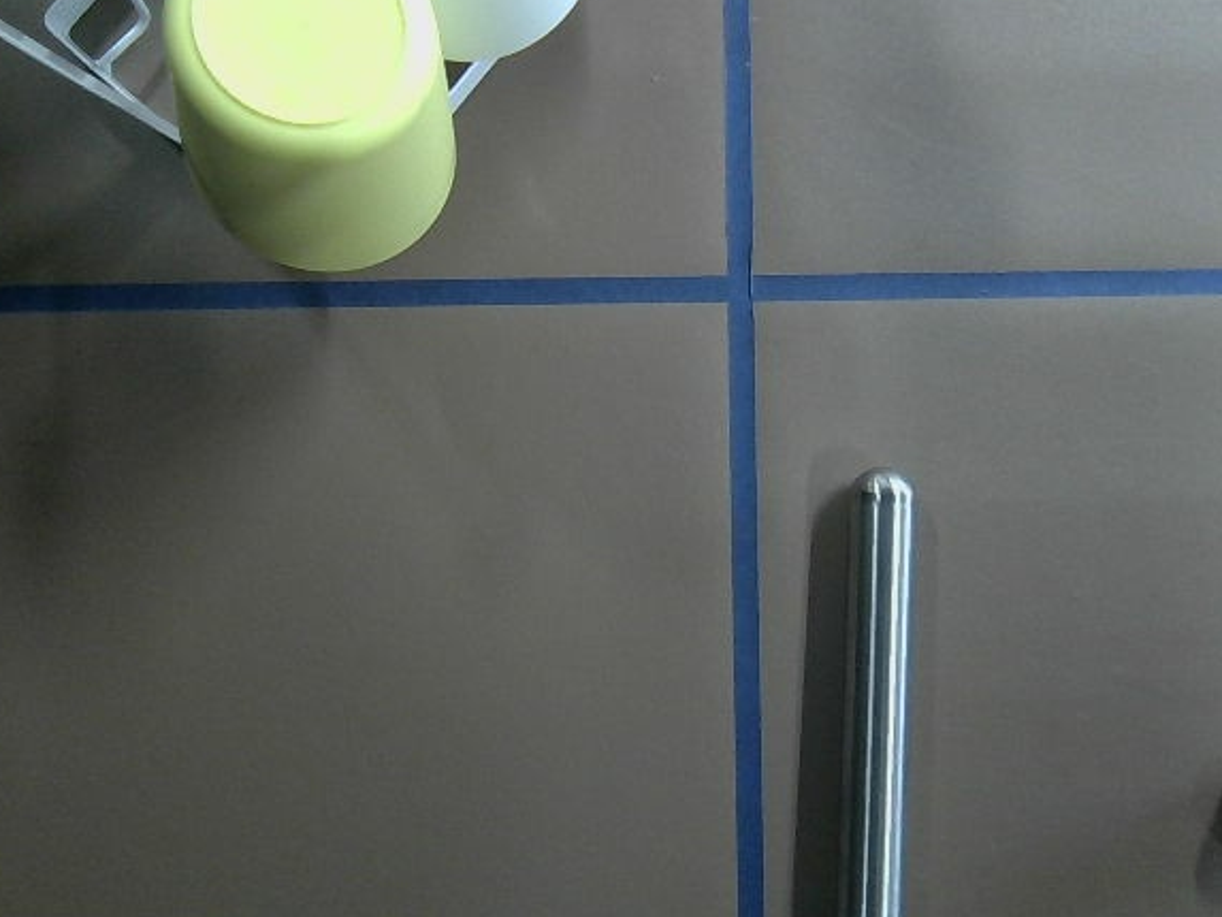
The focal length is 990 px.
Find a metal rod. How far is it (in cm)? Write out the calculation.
Position in the image: (886, 504)
Edges: (847, 695), (906, 697)
Apparent span = sqrt((906 - 847)^2 + (697 - 695)^2) = 59 px
Real span ≈ 2.1 cm
Depth = focal length * real span / apparent span = 990 * 2.1 / 59 = 35.2 cm
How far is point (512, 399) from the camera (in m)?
0.367
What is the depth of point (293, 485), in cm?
36.4
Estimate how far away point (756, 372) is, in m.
0.370
